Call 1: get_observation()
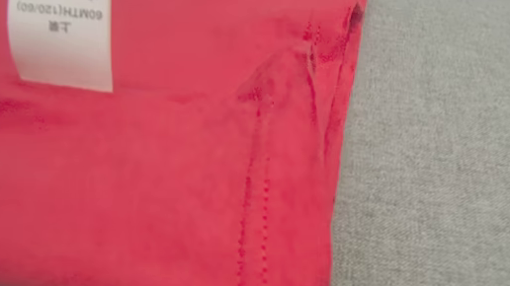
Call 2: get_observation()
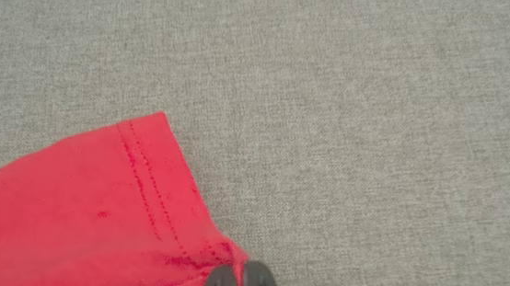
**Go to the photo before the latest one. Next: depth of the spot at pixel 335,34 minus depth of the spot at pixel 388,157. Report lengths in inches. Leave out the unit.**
1.8

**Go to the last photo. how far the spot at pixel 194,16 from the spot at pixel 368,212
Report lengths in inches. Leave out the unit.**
4.6

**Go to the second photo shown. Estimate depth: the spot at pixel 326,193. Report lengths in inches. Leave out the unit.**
6.6

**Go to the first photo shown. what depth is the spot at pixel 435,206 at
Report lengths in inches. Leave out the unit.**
5.6

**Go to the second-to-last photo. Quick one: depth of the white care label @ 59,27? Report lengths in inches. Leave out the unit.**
5.6

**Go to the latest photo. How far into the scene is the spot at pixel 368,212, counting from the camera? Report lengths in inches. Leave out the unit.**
6.5

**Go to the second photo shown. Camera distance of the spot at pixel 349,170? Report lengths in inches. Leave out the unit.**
6.8

